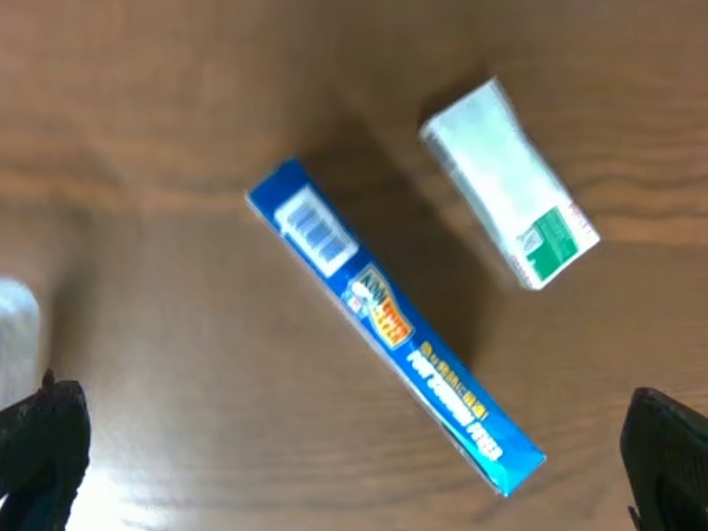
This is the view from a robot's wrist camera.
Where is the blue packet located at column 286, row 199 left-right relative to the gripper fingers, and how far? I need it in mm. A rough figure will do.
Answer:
28 to the left
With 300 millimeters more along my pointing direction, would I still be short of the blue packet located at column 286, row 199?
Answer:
no
